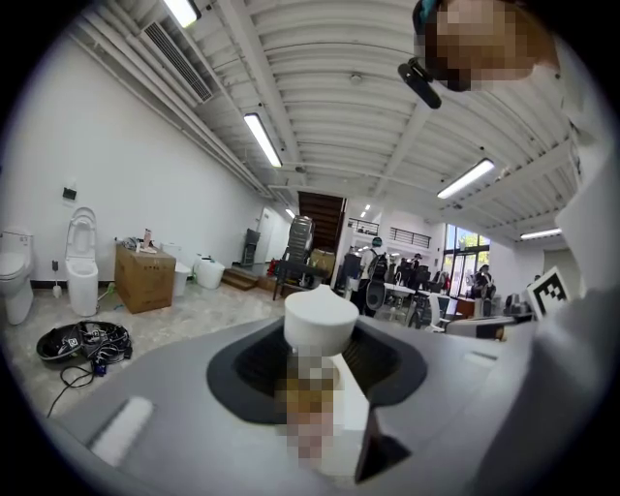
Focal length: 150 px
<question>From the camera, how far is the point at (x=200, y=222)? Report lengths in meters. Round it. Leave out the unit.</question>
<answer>2.25</answer>
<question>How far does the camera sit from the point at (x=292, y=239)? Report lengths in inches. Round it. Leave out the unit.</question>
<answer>131</answer>
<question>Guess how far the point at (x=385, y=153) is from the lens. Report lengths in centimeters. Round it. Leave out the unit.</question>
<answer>181</answer>
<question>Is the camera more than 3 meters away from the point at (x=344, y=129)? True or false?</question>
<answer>False</answer>
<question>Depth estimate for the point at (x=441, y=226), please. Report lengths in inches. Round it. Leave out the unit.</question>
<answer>202</answer>
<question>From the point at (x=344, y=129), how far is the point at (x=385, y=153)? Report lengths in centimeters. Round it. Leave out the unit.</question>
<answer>71</answer>
